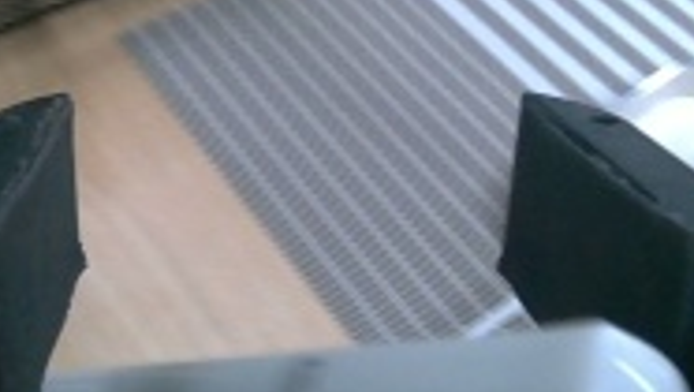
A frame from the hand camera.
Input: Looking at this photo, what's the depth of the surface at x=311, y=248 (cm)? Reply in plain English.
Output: From where the picture was taken, the surface at x=311, y=248 is about 33.0 centimeters away.
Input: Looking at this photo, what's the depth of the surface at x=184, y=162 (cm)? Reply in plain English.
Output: From where the picture was taken, the surface at x=184, y=162 is about 33.8 centimeters away.
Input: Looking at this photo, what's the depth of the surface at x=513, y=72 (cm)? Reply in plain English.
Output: From where the picture was taken, the surface at x=513, y=72 is about 40.2 centimeters away.
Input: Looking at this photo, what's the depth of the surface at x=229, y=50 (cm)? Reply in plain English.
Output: From where the picture was taken, the surface at x=229, y=50 is about 37.3 centimeters away.
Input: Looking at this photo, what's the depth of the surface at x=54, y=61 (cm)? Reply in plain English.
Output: From where the picture was taken, the surface at x=54, y=61 is about 35.0 centimeters away.
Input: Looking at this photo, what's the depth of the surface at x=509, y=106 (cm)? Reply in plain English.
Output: From where the picture was taken, the surface at x=509, y=106 is about 39.0 centimeters away.
